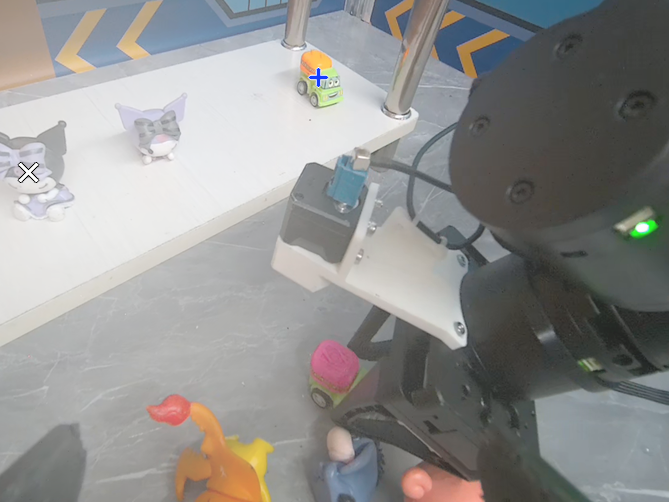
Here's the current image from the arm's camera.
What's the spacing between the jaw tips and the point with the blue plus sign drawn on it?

34.6 cm.

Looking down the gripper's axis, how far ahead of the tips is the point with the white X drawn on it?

16.6 cm.

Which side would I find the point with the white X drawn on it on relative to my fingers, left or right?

Left.

